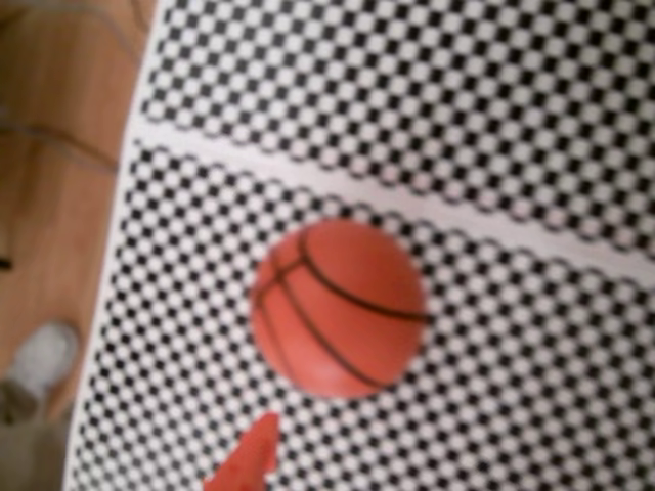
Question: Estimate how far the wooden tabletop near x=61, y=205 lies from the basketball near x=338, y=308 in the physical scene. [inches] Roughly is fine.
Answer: 43 in

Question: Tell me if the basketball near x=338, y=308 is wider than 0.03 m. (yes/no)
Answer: Yes

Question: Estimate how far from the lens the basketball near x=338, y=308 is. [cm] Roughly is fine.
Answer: 10 cm

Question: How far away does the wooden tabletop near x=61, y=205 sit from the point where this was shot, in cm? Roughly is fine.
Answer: 93 cm

